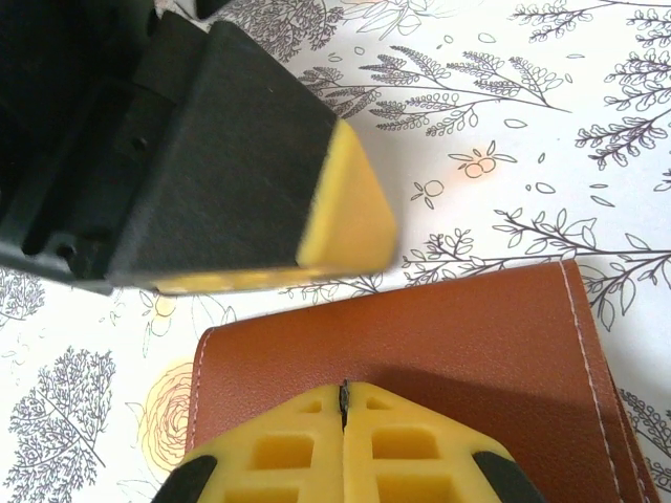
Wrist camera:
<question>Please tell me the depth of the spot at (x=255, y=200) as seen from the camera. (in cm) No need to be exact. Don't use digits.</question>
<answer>eight centimetres</answer>
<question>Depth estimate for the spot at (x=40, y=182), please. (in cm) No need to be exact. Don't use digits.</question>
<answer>eight centimetres</answer>
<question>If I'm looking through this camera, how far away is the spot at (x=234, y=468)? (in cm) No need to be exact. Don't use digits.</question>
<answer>six centimetres</answer>
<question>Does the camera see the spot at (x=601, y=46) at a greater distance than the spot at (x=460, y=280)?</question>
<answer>yes</answer>
